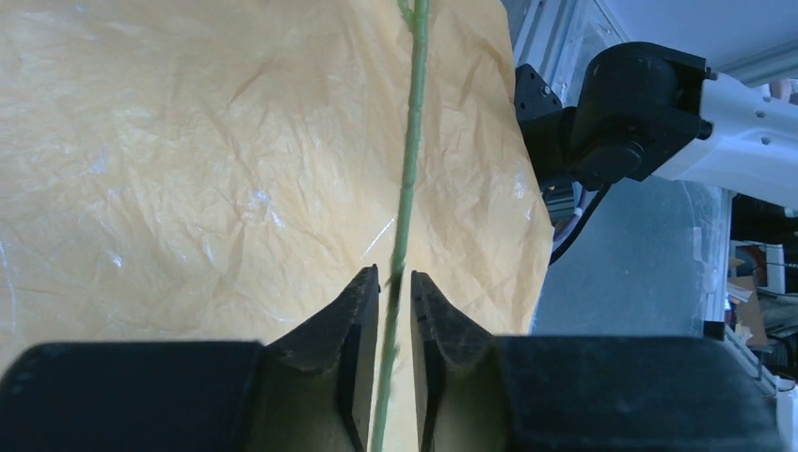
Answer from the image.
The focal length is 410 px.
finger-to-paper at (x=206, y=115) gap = 0.152 meters
